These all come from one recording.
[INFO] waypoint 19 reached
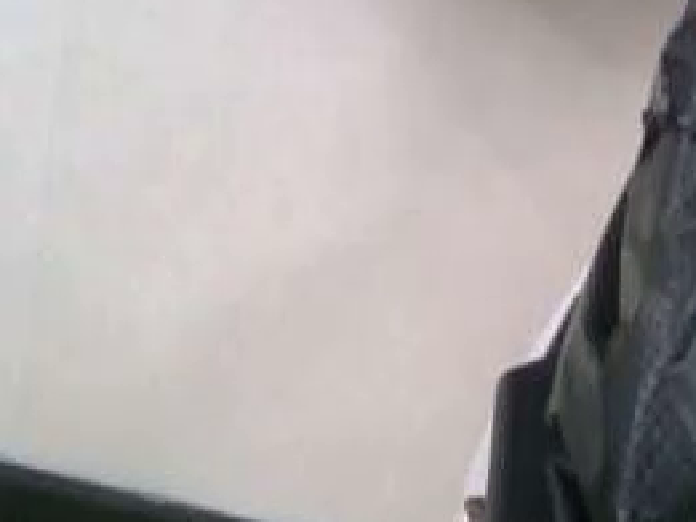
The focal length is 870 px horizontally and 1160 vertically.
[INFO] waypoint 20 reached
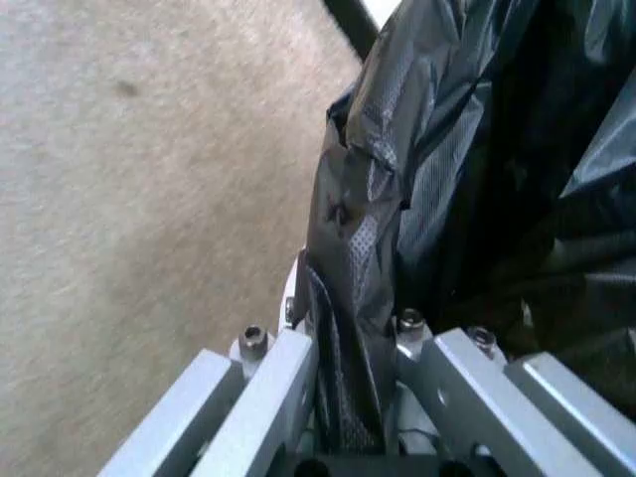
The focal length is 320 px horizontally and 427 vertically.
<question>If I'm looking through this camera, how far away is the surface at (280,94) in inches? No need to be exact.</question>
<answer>17 inches</answer>
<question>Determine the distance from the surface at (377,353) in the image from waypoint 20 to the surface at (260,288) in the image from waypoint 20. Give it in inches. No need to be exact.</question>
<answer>12 inches</answer>
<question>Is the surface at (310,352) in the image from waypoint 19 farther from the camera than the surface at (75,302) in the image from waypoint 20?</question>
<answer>yes</answer>
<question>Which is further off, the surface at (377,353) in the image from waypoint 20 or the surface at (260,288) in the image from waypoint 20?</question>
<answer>the surface at (260,288) in the image from waypoint 20</answer>
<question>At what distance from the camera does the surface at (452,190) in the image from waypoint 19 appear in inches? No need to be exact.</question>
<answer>20 inches</answer>
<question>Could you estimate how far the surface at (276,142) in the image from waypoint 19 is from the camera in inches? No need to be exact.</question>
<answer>20 inches</answer>
